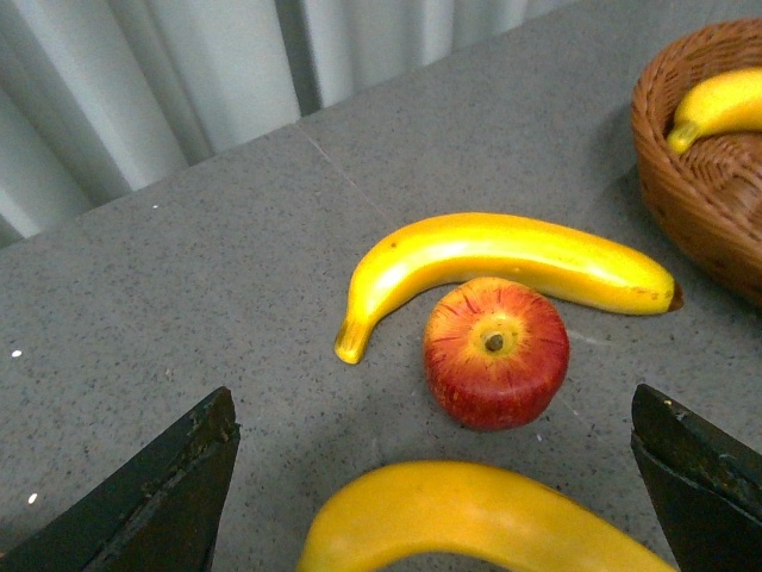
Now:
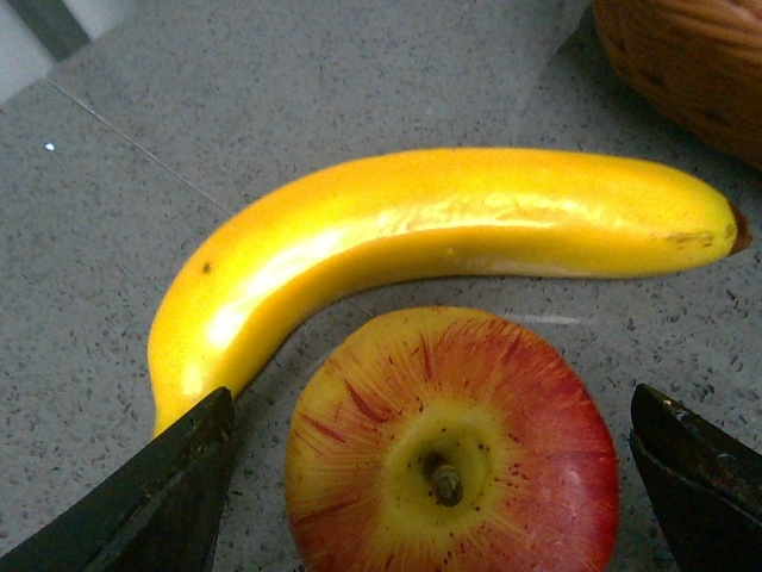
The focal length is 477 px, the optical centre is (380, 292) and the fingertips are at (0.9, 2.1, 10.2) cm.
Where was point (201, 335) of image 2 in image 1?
[383, 277]
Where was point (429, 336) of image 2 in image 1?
[502, 286]
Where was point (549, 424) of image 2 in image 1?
[543, 329]
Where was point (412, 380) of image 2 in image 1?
[491, 300]
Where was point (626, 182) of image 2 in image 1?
[617, 255]
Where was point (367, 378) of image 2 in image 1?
[473, 295]
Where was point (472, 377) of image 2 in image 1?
[516, 305]
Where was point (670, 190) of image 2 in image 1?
[640, 265]
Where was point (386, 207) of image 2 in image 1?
[489, 238]
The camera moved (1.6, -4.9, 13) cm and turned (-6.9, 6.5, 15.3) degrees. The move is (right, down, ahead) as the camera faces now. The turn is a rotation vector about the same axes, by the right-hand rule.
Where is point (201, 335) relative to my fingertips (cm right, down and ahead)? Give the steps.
Match in image 1: (383, 277)
Lens distortion: small
Without the rotation = (383, 277) rotated by (6.9, -6.5, -15.3) degrees = (317, 226)
Disparity in x = 317 - 201 = 116 px
Pixels from centre = 317 - 380 = -63 px
Depth = (focal length × move right - pixels from centre × move ahead) / disparity = (477 × 1.6 - (-63) × 13) / 116 = (763.2 - (-819)) / 116 = 1582.2 / 116 = 13.6 cm
Right of the camera = (x - centre x) × depth / focal length = (201 - 380) × 13.6 / 477 = -5.1 cm
Down from the camera = (y - centre y) × depth / focal length = (335 - 292) × 13.6 / 477 = 1.2 cm
From the fingertips = (right, down, depth) - fingertips = (-5.1, 1.2, 13.6) - (0.9, 2.1, 10.2) = (-6.0, -0.9, 3.4) cm
Is that point where the fingertips would close? no
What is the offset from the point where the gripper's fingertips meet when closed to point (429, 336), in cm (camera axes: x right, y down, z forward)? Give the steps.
Match in image 1: (502, 286)
Lens distortion: small
Without the rotation = (502, 286) rotated by (6.9, -6.5, -15.3) degrees = (434, 205)
Disparity in y = 205 - 336 = -131 px
Pixels from centre = 205 - 292 = -87 px
Depth = (focal length × move down - pixels from centre × move ahead) / disparity = (477 × (-4.9) - (-87) × 13) / (-131) = (-2337.3 - (-1131)) / (-131) = -1206.3 / (-131) = 9.2 cm
Right of the camera = (x - centre x) × depth / focal length = (429 - 380) × 9.2 / 477 = 0.9 cm
Down from the camera = (y - centre y) × depth / focal length = (336 - 292) × 9.2 / 477 = 0.8 cm
From the fingertips = (right, down, depth) - fingertips = (0.9, 0.8, 9.2) - (0.9, 2.1, 10.2) = (0.0, -1.3, -1.0) cm
Is that point where the fingertips would close? maybe
